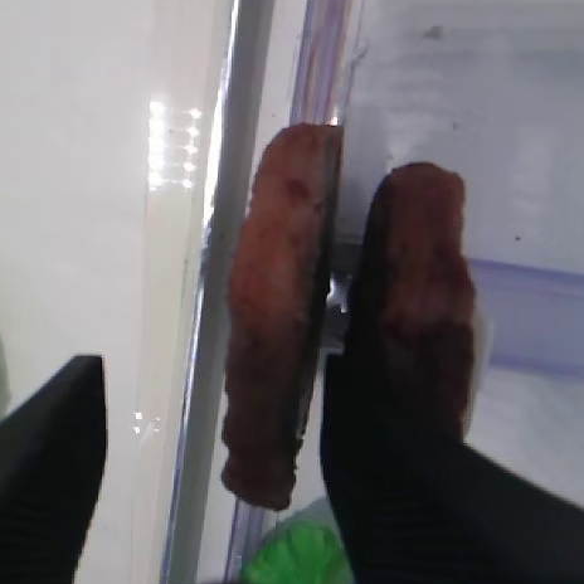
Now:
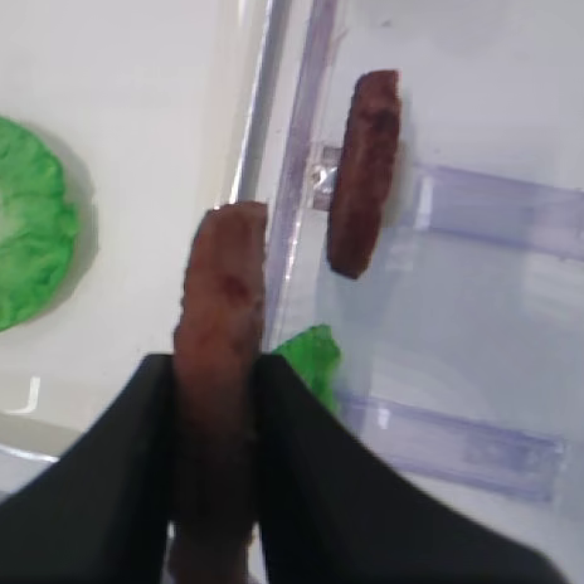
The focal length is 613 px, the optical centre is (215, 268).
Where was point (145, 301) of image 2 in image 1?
hidden
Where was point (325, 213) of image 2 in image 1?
[340, 344]
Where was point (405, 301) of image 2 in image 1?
hidden
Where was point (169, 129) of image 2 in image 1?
[93, 222]
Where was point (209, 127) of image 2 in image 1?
[154, 218]
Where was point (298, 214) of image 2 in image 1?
hidden
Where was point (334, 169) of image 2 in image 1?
[351, 276]
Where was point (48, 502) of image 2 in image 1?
on the gripper
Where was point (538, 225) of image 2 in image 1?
out of view
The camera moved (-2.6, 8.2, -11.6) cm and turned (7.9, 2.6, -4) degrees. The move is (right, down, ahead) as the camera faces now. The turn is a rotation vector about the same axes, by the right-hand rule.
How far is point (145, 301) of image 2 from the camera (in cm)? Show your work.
In image 1: hidden, so can't triangulate
Depth: about 33.0 cm
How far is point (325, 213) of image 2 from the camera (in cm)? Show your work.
In image 1: (340, 344)
Lens distortion: small
Without the rotation = (340, 344) rotated by (-7.9, -2.6, 4) degrees = (306, 439)
Shift in y = 439 - 213 = 226 px
Pixels from centre = 439 - 268 = 171 px
Depth = (focal length * move down - pixels from centre * move ahead) / shift = (613 * 8.2 - 171 * (-11.6)) / 226 = (5026.6 - (-1983.6)) / 226 = 7010.2 / 226 = 31.0 cm
